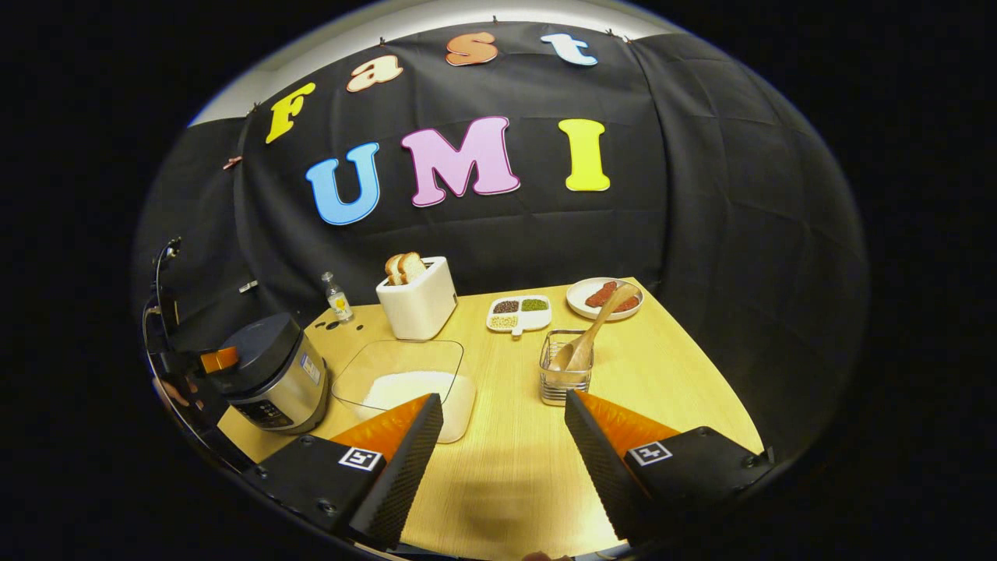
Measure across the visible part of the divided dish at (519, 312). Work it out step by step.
Physical span ≈ 16.6 cm
Opposite edges: (486, 318), (552, 313)
Span in pixels = √((552 - 486)² + (318 - 313)²) = 66 px
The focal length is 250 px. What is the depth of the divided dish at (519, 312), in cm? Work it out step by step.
Depth = focal length · physical span / span in pixels = 250 · 16.6 / 66 = 62.9 cm
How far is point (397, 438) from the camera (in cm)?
8.3
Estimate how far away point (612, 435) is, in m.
0.08
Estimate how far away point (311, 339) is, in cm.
65.7
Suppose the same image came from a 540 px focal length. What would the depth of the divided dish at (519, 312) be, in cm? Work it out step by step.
Depth = focal length · physical span / span in pixels = 540 · 16.6 / 66 = 135.8 cm
